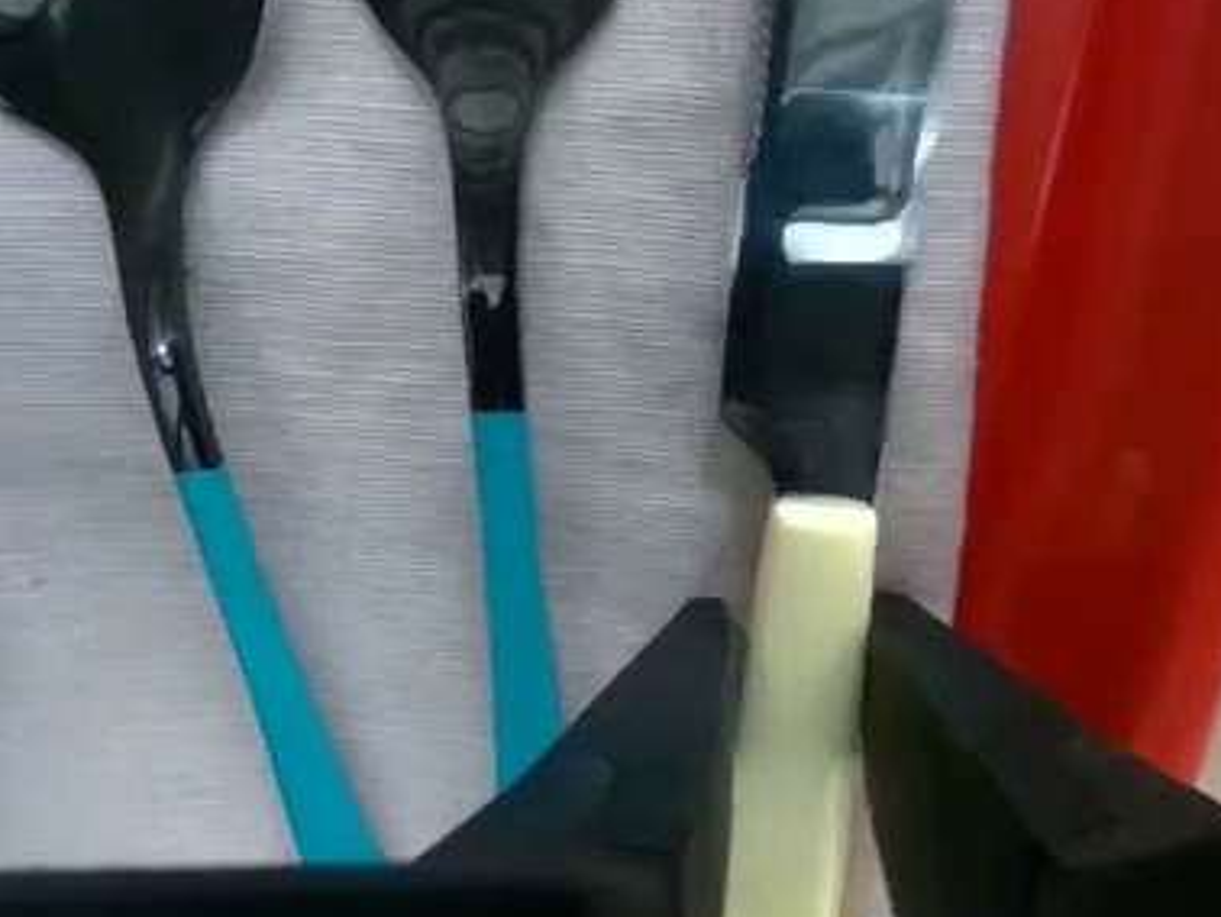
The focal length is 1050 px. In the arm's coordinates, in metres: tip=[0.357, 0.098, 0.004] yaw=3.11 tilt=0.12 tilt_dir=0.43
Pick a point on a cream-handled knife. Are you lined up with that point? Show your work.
Cream-handled knife: at (805, 550)
Where the gripper would land: (787, 636)
Gap right in the image ≈ 0.002 m
Gap up in the image ≈ 0.014 m
Image right, in the arm's axes = (cos(yaw), sin(yaw)) = (cos(3.11), sin(3.11)) = (-1.000, 0.032)
Image up, in the arm's axes = (-sin(yaw), cos(yaw)) = (-0.032, -1.000)
Move = gap right · image right + gap up · image up = 0.002 · (-1.000, 0.032) + 0.014 · (-0.032, -1.000) = (-0.002, -0.014) m
Target = tip + move = (0.357, 0.098) + (-0.002, -0.014) = (0.355, 0.084) m
Distance to move = √((-0.002)² + (-0.014)²) = 0.014 m
Lined up (within 0.02 m)? 0.014 < 0.02, so yes
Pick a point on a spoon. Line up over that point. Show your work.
Spoon: at (153, 182)
Where the gripper would land: (787, 636)
Gap right in the image ≈ -0.059 m
Gap up in the image ≈ 0.046 m
Image right, in the arm's axes = (cos(yaw), sin(yaw)) = (cos(3.11), sin(3.11)) = (-1.000, 0.032)
Image up, in the arm's axes = (-sin(yaw), cos(yaw)) = (-0.032, -1.000)
Move = gap right · image right + gap up · image up = -0.059 · (-1.000, 0.032) + 0.046 · (-0.032, -1.000) = (0.058, -0.048) m
Target = tip + move = (0.357, 0.098) + (0.058, -0.048) = (0.415, 0.050) m
Distance to move = √(0.058² + (-0.048)²) = 0.075 m
Lined up already (within 0.02 m)? 0.075 ≥ 0.02, so no
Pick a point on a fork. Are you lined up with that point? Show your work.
Fork: at (469, 166)
Where the gripper would land: (787, 636)
Gap right in the image ≈ -0.031 m
Gap up in the image ≈ 0.047 m
Image right, in the arm's axes = (cos(yaw), sin(yaw)) = (cos(3.11), sin(3.11)) = (-1.000, 0.032)
Image up, in the arm's axes = (-sin(yaw), cos(yaw)) = (-0.032, -1.000)
Move = gap right · image right + gap up · image up = -0.031 · (-1.000, 0.032) + 0.047 · (-0.032, -1.000) = (0.029, -0.048) m
Target = tip + move = (0.357, 0.098) + (0.029, -0.048) = (0.386, 0.050) m
Distance to move = √(0.029² + (-0.048)²) = 0.056 m
Lined up (within 0.02 m)? 0.056 ≥ 0.02, so no
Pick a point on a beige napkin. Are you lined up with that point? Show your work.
Beige napkin: at (20, 427)
Where the gripper would land: (787, 636)
Gap right in the image ≈ -0.077 m
Gap up in the image ≈ 0.022 m
Image right, in the arm's axes = (cos(yaw), sin(yaw)) = (cos(3.11), sin(3.11)) = (-1.000, 0.032)
Image up, in the arm's axes = (-sin(yaw), cos(yaw)) = (-0.032, -1.000)
Move = gap right · image right + gap up · image up = -0.077 · (-1.000, 0.032) + 0.022 · (-0.032, -1.000) = (0.076, -0.024) m
Target = tip + move = (0.357, 0.098) + (0.076, -0.024) = (0.433, 0.074) m
Distance to move = √(0.076² + (-0.024)²) = 0.080 m
Lined up (within 0.02 m)? 0.080 ≥ 0.02, so no
